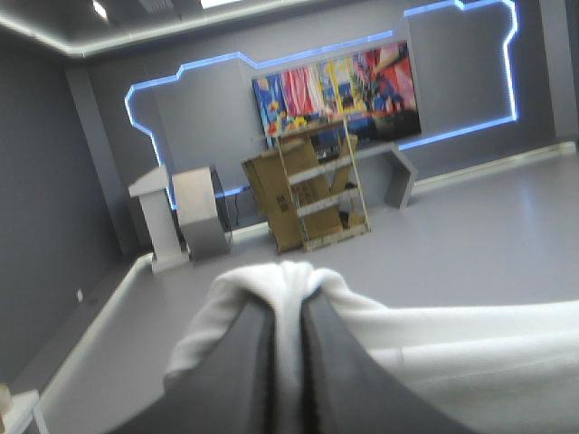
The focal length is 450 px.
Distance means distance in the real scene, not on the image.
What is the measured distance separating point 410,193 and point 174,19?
10.510 feet

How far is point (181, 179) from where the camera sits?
4.904m

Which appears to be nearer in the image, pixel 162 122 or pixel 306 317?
pixel 306 317

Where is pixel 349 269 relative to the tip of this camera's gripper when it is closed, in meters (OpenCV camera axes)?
(0.493, 0.553, 3.346)

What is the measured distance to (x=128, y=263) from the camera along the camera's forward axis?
5.437 metres

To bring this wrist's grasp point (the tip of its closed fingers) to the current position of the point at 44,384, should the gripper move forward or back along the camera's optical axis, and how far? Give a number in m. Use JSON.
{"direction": "forward", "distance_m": 2.699}

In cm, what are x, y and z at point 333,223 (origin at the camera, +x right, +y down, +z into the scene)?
(47.2, 29.0, 443.8)

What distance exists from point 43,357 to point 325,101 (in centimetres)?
381.6

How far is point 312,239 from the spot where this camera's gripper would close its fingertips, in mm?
4215

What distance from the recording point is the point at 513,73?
551.2 centimetres

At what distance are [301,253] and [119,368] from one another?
1.843 meters

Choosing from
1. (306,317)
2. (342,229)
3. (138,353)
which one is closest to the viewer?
(306,317)

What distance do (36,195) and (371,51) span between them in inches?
150.91

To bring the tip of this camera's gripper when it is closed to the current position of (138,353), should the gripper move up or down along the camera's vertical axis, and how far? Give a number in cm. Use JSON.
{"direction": "down", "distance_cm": 105.3}

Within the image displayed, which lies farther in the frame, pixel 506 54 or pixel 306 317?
pixel 506 54

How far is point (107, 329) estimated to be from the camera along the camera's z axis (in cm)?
364.7

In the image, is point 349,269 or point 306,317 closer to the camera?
point 306,317

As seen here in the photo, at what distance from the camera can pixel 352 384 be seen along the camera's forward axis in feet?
0.233

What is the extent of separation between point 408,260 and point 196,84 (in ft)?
11.097

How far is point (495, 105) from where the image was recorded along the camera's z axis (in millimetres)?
5457

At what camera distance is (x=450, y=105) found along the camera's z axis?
5410 millimetres

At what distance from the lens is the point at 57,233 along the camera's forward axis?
13.199 feet

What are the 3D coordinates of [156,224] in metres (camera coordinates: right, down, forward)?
(-1.456, 0.337, 5.029)

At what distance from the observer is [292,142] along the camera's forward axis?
446.4 cm

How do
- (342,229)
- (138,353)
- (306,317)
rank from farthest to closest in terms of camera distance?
1. (342,229)
2. (138,353)
3. (306,317)

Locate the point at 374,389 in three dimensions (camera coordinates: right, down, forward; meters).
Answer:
(0.014, 0.030, 0.070)

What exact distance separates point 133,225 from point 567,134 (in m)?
5.516
